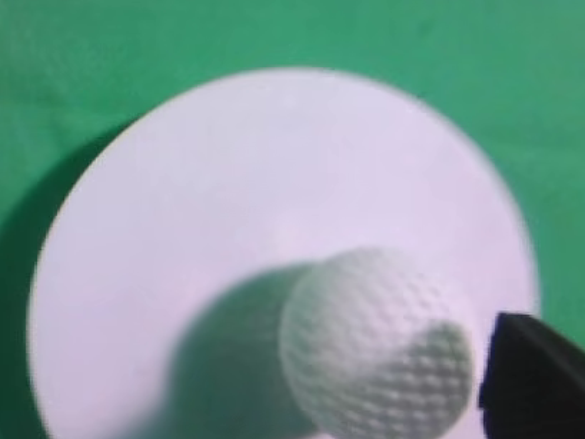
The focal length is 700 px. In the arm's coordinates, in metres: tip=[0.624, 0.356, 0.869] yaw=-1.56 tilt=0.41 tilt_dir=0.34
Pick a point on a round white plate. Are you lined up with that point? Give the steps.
Round white plate: at (193, 248)
Spot straight below the gripper: (259, 315)
Gap right in the image ~ -0.016 m
Gap up in the image ~ 0.016 m
Image right, in the arm's axes = (cos(yaw), sin(yaw)) = (cos(-1.56), sin(-1.56)) = (0.011, -1.000)
Image up, in the arm's axes = (-sin(yaw), cos(yaw)) = (1.000, 0.011)
Move = gap right * image right + gap up * image up = -0.016 * (0.011, -1.000) + 0.016 * (1.000, 0.011) = (0.016, 0.016) m
New position = tip + move = (0.624, 0.356) + (0.016, 0.016) = (0.640, 0.372) m
Distance to move = sqrt(0.016**2 + 0.016**2) = 0.023 m
Lined up (within 0.02 m)? 0.023 >= 0.02, so no
